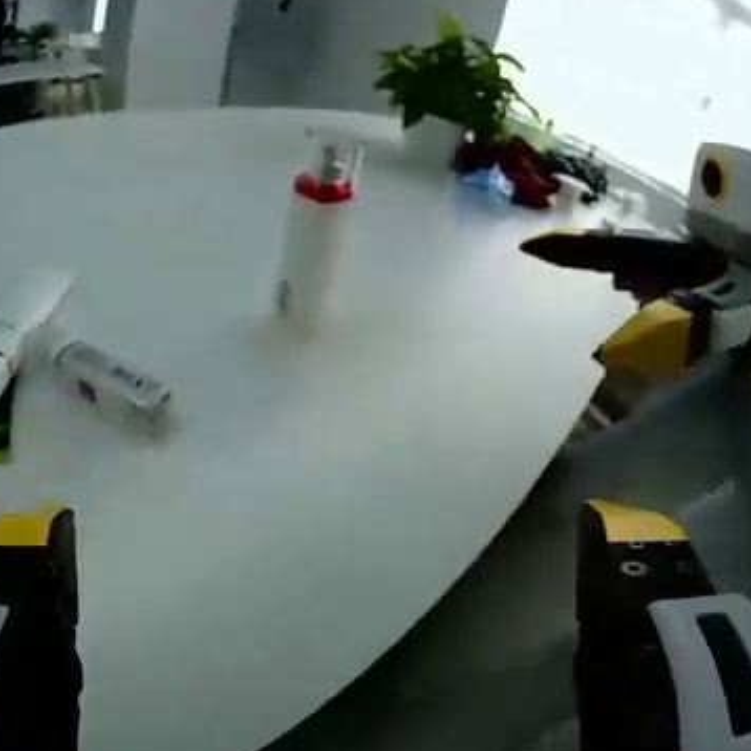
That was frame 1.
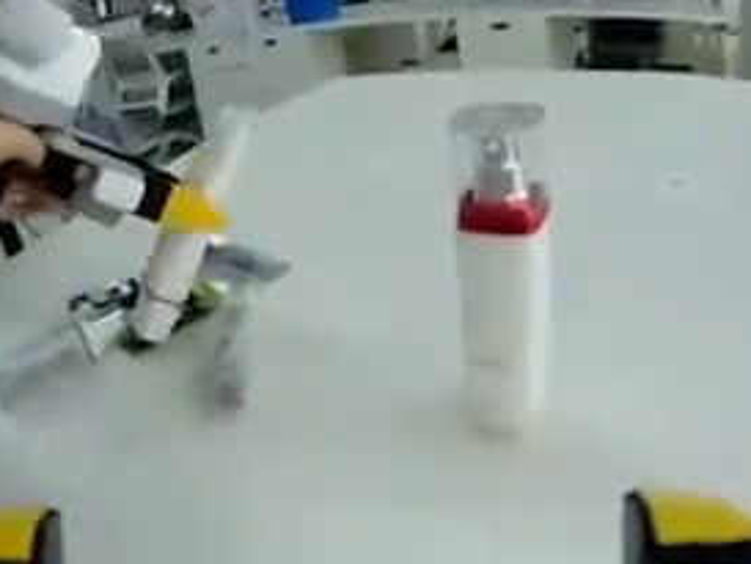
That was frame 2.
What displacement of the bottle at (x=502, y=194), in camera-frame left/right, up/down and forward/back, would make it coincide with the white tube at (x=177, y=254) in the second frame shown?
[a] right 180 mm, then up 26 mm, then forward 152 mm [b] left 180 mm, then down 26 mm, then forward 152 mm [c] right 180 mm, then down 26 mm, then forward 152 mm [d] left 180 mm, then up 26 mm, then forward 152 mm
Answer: [b]
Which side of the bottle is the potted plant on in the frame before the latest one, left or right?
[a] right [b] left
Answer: [a]
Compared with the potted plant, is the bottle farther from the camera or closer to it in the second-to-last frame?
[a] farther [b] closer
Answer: [b]
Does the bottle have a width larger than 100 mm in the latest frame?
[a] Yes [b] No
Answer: [b]
